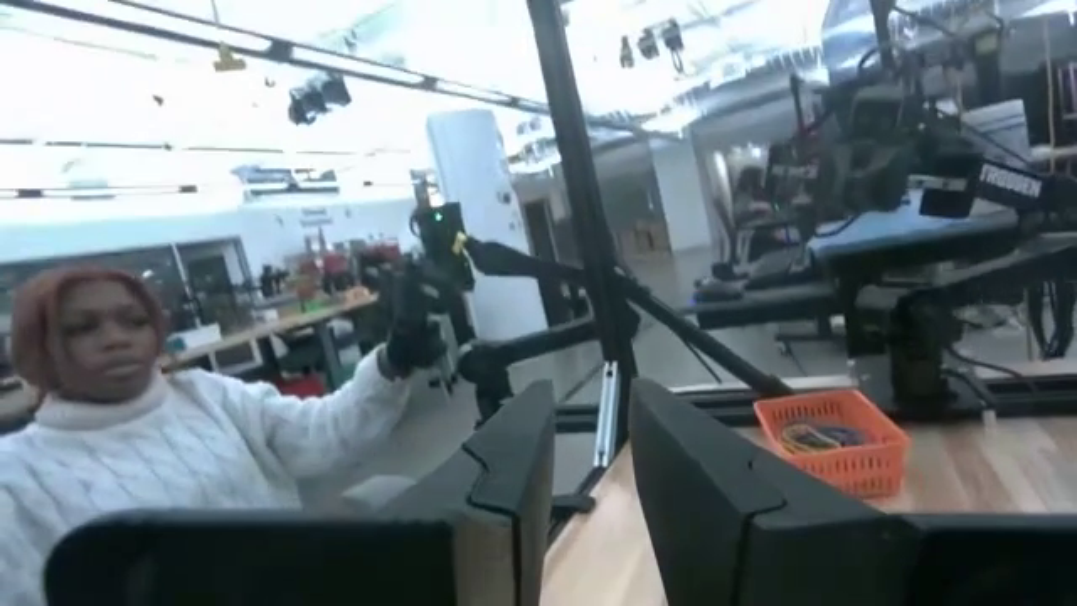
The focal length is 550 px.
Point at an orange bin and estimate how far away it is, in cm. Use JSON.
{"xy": [862, 470], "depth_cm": 49.9}
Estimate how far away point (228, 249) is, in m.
4.169
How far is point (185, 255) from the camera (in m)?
3.961
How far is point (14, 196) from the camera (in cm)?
340.7
